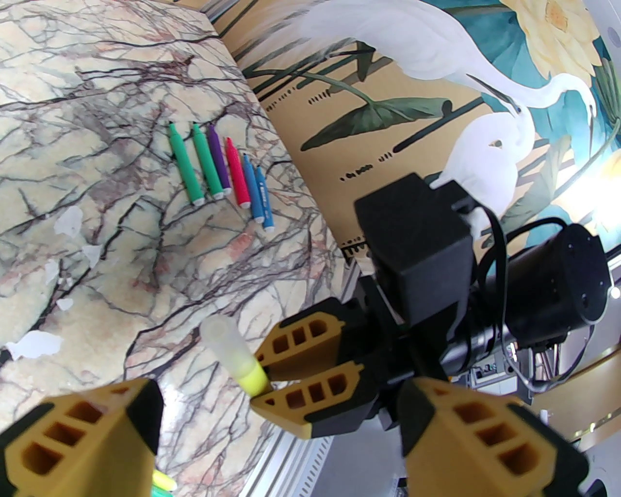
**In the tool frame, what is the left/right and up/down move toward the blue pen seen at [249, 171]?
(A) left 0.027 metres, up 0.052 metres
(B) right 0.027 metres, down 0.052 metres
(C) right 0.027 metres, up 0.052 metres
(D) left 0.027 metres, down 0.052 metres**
D

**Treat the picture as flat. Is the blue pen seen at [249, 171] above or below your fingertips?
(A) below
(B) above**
B

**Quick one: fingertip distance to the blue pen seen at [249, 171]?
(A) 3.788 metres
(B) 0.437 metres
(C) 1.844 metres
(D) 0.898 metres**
B

